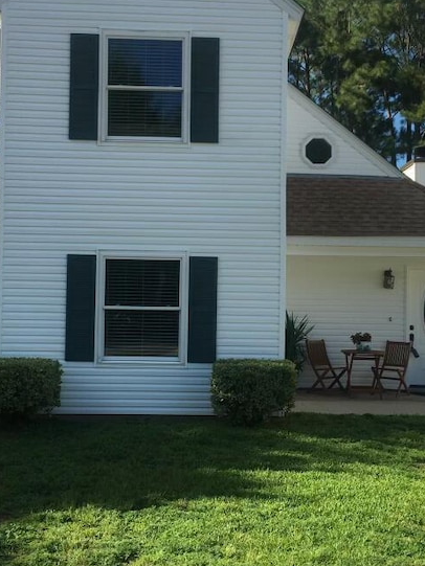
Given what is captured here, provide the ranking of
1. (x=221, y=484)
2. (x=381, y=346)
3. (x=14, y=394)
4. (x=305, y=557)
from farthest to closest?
(x=381, y=346) > (x=14, y=394) > (x=221, y=484) > (x=305, y=557)

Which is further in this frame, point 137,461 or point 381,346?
point 381,346

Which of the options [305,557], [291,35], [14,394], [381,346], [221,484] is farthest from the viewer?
[381,346]

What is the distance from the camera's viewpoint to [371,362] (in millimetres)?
11815

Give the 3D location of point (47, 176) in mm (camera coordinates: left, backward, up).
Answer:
(2228, -9123, 1445)

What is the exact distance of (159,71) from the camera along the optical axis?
9.23 metres

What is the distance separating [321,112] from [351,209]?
2.41 meters

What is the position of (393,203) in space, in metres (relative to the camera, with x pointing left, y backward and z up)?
(-3.21, -11.84, 1.41)

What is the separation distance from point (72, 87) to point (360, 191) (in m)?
5.74

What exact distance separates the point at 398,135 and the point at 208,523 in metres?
28.4

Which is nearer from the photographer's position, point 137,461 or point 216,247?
point 137,461

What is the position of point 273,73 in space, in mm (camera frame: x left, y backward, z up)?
(-847, -9228, 2893)

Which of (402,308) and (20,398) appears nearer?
(20,398)

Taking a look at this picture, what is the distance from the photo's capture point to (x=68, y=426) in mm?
8545

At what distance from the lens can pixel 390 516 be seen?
5.21 metres

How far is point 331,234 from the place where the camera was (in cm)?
1071

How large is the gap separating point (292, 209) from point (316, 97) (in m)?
22.9

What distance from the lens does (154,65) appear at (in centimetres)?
923

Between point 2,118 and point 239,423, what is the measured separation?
5.11 m

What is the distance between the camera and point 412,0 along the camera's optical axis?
30.0m

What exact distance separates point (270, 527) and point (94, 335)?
186 inches

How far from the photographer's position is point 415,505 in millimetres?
5478

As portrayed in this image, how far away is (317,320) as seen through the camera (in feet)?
38.9
